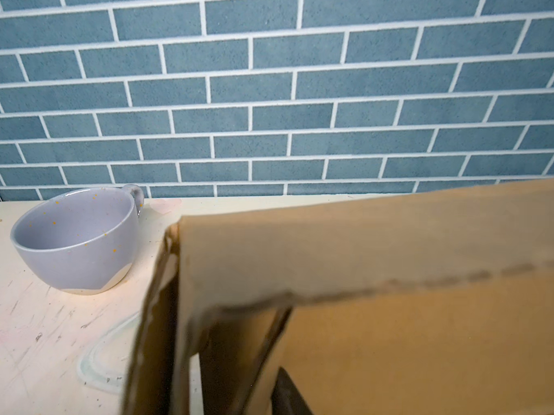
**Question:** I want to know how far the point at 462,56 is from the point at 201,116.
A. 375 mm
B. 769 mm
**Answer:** A. 375 mm

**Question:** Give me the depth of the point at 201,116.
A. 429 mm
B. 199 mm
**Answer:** A. 429 mm

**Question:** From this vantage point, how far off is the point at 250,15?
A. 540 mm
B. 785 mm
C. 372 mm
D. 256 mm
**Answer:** C. 372 mm

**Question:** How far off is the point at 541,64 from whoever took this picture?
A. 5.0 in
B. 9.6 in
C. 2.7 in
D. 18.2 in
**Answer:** D. 18.2 in

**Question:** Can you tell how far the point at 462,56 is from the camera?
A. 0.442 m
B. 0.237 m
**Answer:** A. 0.442 m

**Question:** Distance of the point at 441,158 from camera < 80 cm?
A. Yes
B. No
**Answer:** A. Yes

